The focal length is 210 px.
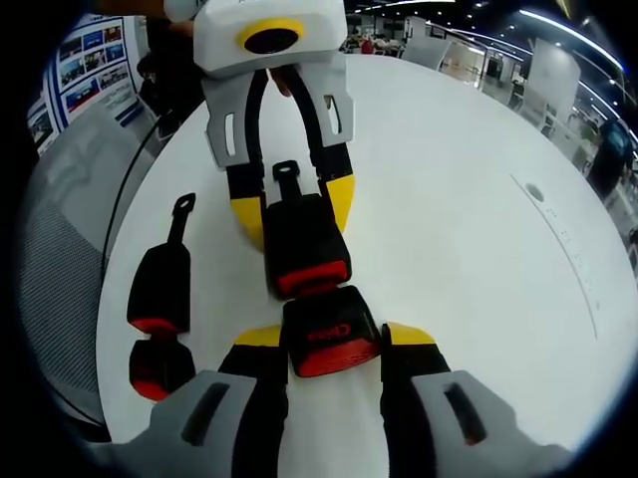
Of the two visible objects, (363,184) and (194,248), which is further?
(363,184)

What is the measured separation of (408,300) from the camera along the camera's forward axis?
0.440 ft

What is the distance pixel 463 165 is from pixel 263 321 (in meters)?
0.296

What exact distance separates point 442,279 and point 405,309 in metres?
0.040

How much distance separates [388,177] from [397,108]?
26.1 cm

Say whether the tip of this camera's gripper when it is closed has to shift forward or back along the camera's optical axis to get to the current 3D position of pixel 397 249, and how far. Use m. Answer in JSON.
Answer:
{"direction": "forward", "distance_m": 0.034}

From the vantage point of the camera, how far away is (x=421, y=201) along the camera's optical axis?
191 millimetres

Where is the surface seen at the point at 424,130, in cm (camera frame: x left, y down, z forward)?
(-16.5, -17.6, 29.5)

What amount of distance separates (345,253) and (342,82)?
0.110 m

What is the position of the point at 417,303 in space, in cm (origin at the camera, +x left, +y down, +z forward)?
(-6.4, 4.7, 13.2)

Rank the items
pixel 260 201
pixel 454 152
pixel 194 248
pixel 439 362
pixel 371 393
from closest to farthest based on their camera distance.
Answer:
1. pixel 439 362
2. pixel 371 393
3. pixel 260 201
4. pixel 194 248
5. pixel 454 152

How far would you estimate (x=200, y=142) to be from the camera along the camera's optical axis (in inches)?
12.07

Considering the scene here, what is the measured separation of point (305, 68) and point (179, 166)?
0.895 feet

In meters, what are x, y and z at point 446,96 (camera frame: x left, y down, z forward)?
(-0.370, -0.430, 0.463)

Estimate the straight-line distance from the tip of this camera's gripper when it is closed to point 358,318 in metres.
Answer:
0.030

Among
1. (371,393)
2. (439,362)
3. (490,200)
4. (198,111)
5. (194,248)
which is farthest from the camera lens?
(198,111)

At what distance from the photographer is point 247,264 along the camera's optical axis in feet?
0.514

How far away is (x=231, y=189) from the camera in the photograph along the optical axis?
125mm

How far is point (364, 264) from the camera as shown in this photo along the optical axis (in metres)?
0.153

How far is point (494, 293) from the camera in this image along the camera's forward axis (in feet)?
0.420

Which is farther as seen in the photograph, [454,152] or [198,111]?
[198,111]

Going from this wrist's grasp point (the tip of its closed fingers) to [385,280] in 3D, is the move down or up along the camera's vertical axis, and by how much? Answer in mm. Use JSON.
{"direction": "up", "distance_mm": 30}

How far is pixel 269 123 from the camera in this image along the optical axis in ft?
1.049

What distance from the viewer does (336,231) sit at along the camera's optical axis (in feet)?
0.446

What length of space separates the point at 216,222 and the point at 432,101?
0.558m

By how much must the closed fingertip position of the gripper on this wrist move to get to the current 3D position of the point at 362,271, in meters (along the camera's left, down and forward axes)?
(-0.023, -0.036, 0.024)

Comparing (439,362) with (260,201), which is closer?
(439,362)
